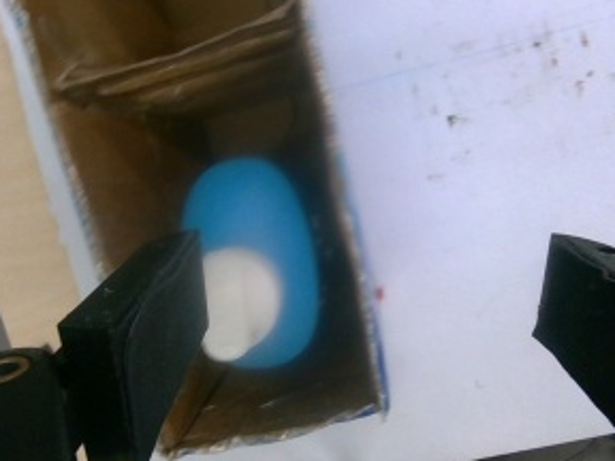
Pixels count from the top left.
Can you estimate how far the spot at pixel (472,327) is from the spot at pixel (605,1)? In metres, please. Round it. A string stretched from the spot at pixel (605,1) to the spot at pixel (472,327) would measure 0.24 metres.
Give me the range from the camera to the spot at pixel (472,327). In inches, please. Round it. From the lens, the spot at pixel (472,327) is about 13 inches away.
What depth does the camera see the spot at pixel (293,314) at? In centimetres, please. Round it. The distance between the lens and the spot at pixel (293,314) is 18 centimetres.
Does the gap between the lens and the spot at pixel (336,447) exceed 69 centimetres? No.
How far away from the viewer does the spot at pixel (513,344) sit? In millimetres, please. Seen from the camera, the spot at pixel (513,344) lies at a depth of 338 millimetres.
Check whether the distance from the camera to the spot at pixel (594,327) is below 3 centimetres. No.
